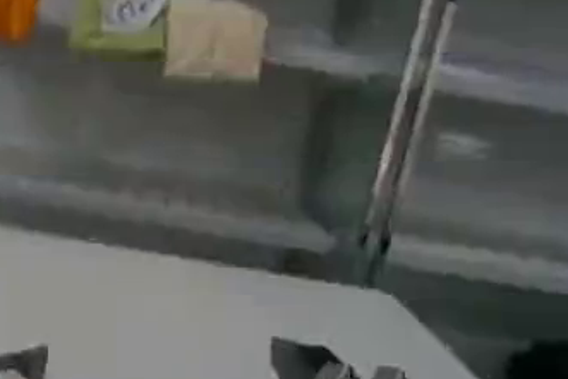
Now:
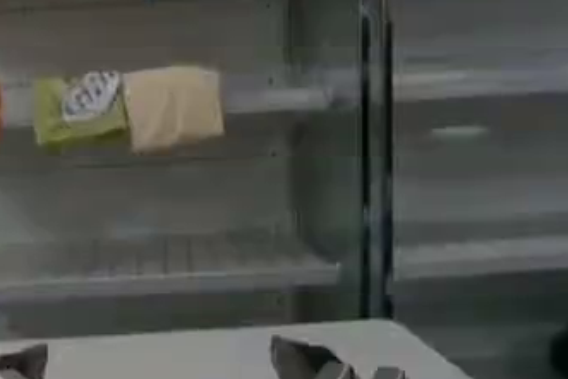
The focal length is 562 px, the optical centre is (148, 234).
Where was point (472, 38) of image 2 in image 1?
[521, 47]
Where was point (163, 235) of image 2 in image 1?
[169, 170]
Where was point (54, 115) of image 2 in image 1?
[92, 21]
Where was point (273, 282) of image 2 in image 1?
[268, 239]
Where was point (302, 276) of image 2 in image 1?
[297, 239]
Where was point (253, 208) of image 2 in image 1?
[262, 164]
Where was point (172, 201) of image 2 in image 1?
[185, 138]
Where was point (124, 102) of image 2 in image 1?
[166, 24]
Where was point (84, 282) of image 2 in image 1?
[86, 195]
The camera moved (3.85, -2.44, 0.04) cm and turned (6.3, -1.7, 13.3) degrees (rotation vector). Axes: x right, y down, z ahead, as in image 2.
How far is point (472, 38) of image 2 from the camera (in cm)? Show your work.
In image 1: (521, 47)
Lens distortion: too large to triangulate
Estimated depth ≈ 149.1 cm
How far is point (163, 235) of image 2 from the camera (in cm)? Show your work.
In image 1: (169, 170)
Lens distortion: small
With the camera's turn undone = (169, 170) rotated by (-6.3, 1.7, -13.3) degrees = (177, 226)
Disparity in x = 177 - 163 = 14 px
Pixels from centre = 177 - 148 = 29 px
Depth = (focal length · move right - pixels from centre · move ahead) / disparity = (562 · 3.85 - 29 · 0.04) / 14 = (2163.7 - 1.16) / 14 = 2162.54 / 14 = 154.5 cm
